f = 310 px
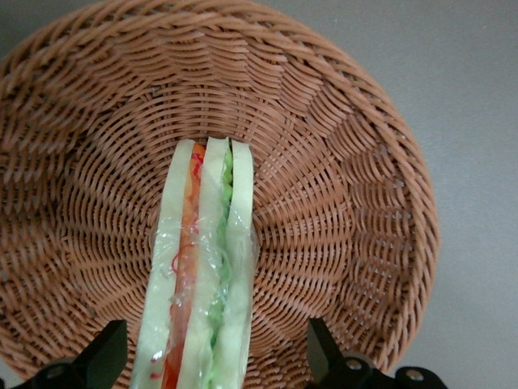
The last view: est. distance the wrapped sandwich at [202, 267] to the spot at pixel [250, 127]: 100 mm.
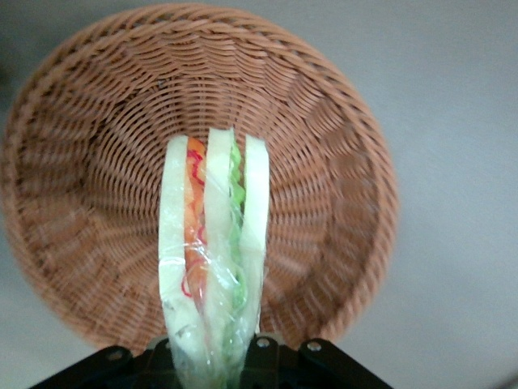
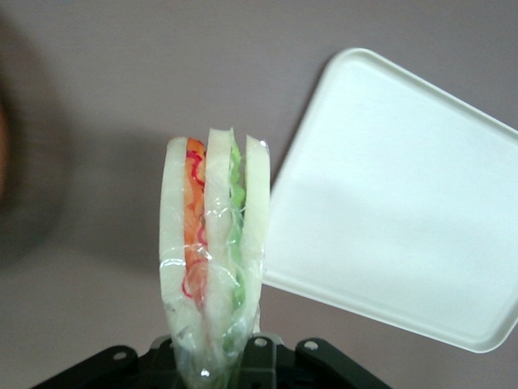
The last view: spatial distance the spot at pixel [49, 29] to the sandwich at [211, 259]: 295 mm.
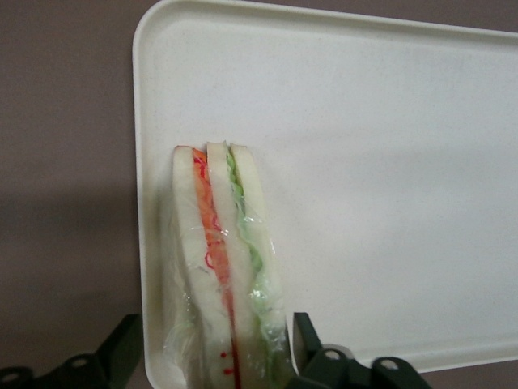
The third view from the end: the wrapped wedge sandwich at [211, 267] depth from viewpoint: 117 mm.
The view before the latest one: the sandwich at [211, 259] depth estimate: 115 mm.
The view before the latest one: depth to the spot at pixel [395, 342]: 413 mm.
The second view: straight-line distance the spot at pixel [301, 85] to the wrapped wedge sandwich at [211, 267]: 148 mm.
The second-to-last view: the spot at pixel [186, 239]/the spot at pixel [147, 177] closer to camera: The spot at pixel [186, 239].
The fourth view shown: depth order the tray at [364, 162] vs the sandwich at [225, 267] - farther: The tray.
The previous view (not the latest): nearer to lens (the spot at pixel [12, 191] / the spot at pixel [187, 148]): The spot at pixel [187, 148].
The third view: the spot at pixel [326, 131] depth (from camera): 329 mm.
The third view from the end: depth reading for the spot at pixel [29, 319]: 333 mm.
